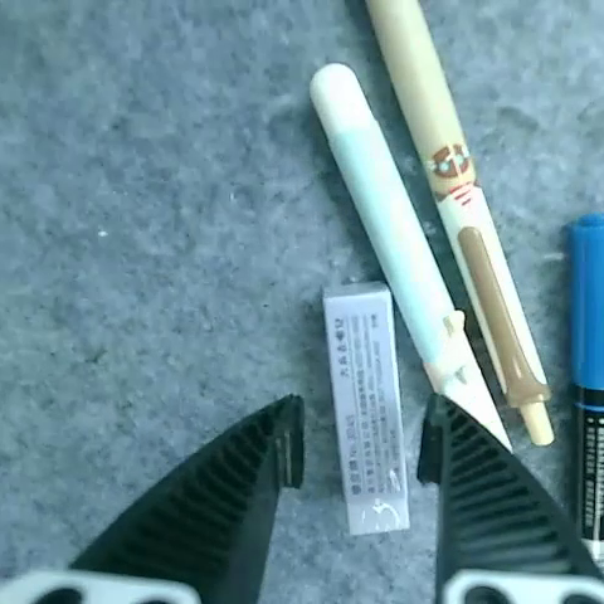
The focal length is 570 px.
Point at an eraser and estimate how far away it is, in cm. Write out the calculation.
Position in the image: (361, 365)
Edges: (355, 283), (381, 531)
Span in pixels = √((381 − 355)² + (531 − 283)²) = 249 px
True span ≈ 6.0 cm
Depth = focal length × true span ÷ span in pixels = 570 × 6.0 ÷ 249 = 13.7 cm
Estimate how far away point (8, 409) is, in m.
0.152
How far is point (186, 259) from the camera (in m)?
0.143
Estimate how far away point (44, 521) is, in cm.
15.9
